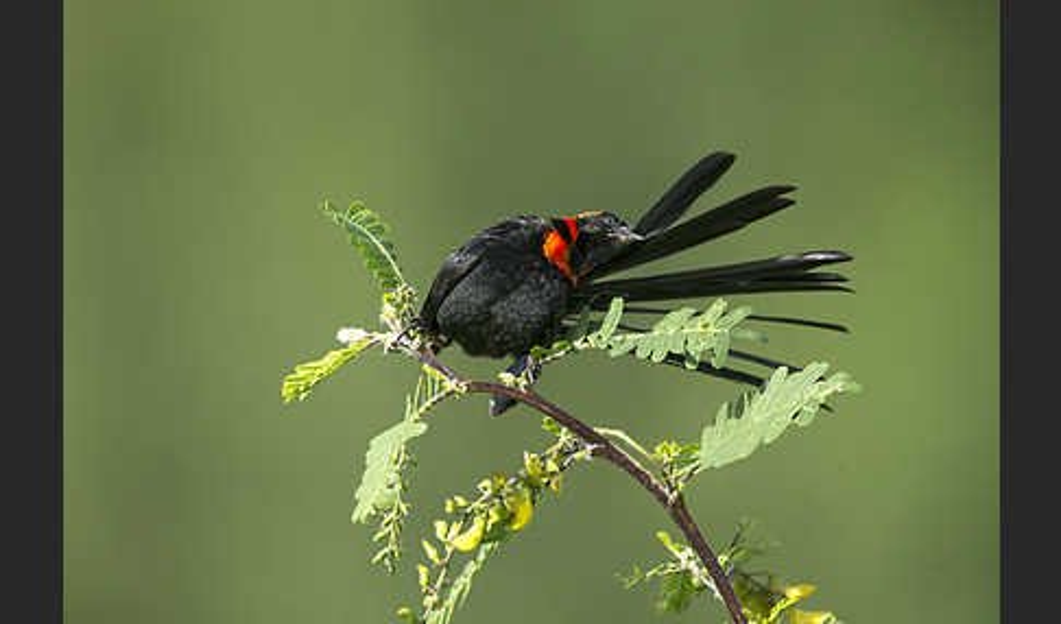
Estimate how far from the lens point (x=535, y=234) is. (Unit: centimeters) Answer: 66.6 centimeters
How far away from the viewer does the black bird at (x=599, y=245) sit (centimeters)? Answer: 66.6 centimeters
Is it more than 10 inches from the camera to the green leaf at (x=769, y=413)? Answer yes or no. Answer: Yes
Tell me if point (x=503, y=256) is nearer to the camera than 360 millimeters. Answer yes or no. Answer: No
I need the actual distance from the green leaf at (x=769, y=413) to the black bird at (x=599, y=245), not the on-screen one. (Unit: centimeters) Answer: 13.7 centimeters
